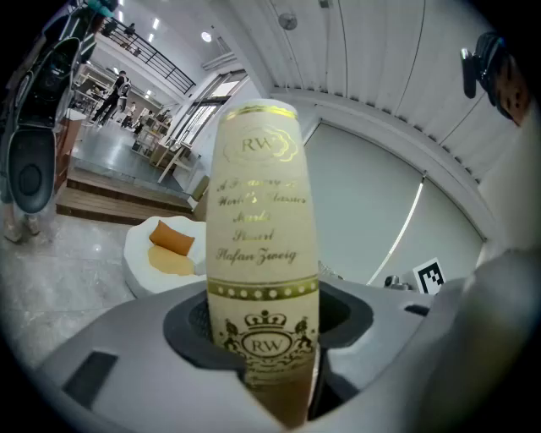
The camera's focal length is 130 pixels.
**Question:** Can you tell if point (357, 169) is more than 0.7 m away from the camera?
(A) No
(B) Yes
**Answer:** (B)

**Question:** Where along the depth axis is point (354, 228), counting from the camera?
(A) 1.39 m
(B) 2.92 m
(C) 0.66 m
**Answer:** (A)

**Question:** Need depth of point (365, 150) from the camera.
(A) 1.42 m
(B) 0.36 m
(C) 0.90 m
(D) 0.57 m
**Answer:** (A)

